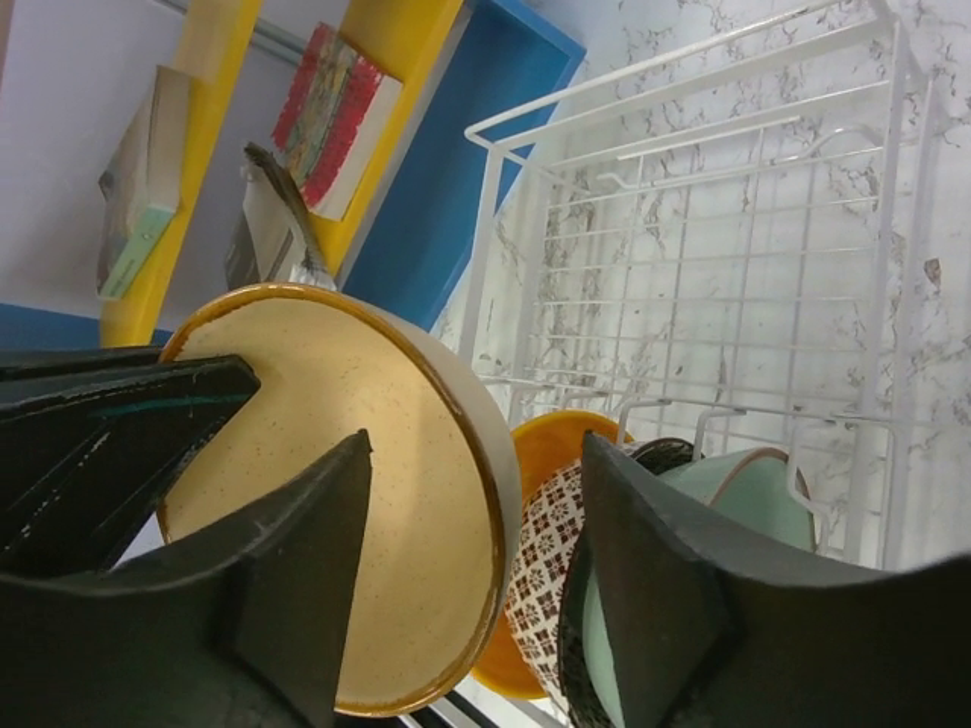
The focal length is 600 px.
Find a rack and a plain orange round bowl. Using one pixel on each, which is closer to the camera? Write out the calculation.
Rack: pixel (719, 249), depth ≈ 40.7 cm
Plain orange round bowl: pixel (548, 440), depth ≈ 26.1 cm
Depths: 26.1 < 40.7
Closer to the camera: plain orange round bowl
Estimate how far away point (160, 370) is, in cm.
15.7
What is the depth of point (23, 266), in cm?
68.5
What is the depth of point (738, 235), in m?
0.40
